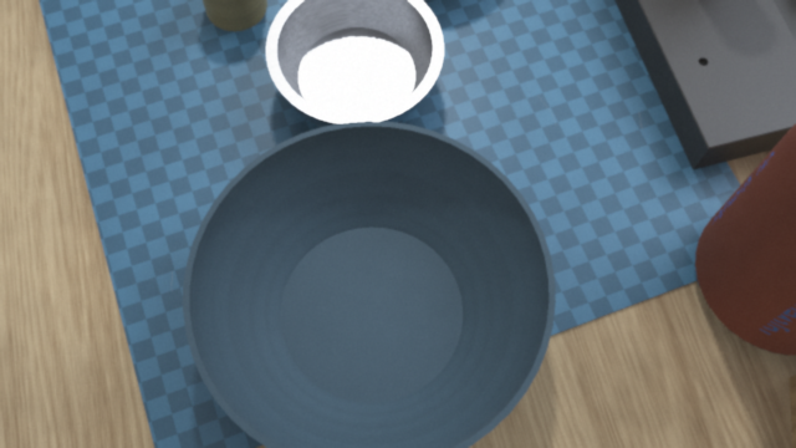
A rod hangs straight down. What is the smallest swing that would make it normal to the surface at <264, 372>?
43 deg
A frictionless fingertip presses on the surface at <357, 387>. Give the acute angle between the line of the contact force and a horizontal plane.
90 deg
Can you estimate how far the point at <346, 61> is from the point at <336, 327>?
0.134 metres
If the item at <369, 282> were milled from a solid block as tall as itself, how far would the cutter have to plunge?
0.038 metres
